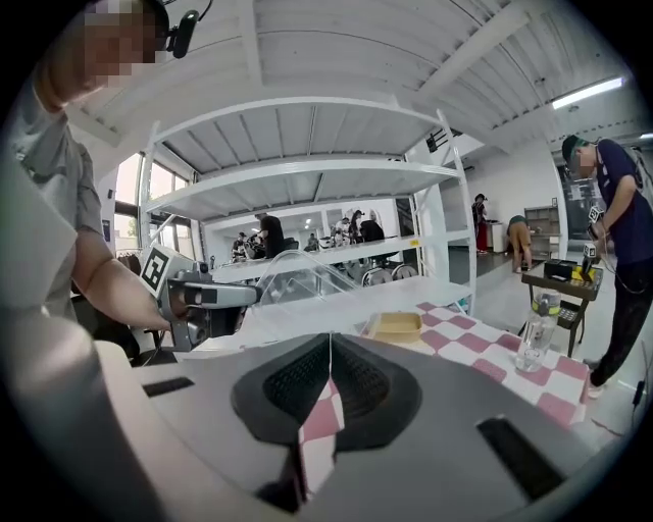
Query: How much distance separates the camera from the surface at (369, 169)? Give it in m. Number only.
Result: 0.68
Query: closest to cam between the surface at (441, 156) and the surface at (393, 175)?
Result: surface at (393, 175)
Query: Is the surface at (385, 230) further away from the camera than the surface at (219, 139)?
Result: Yes.
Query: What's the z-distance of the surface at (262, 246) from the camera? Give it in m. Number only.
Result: 2.55
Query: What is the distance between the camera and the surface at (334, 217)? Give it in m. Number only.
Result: 6.36
